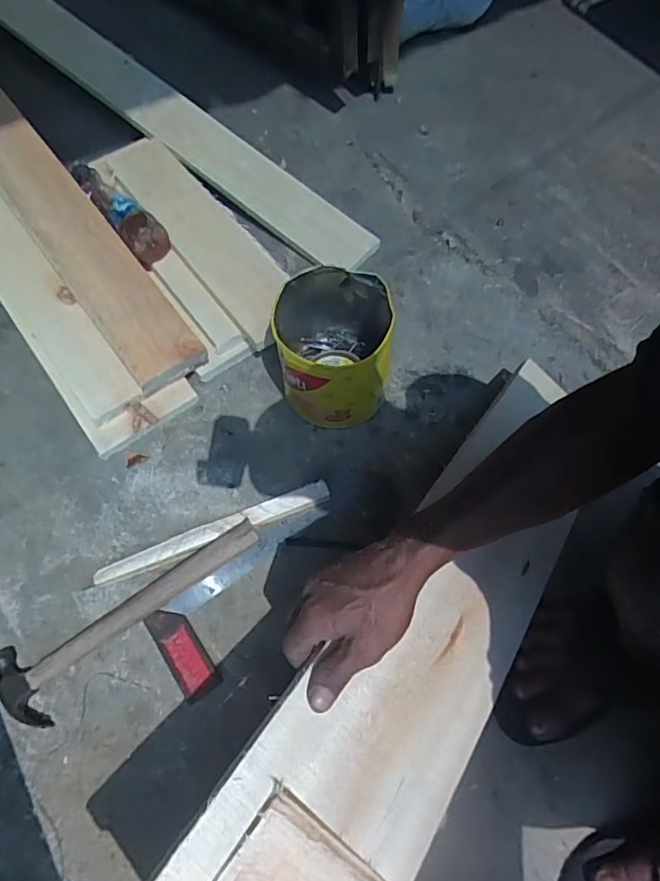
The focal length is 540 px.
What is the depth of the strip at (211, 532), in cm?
66.5
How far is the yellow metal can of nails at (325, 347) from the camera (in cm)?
69.4
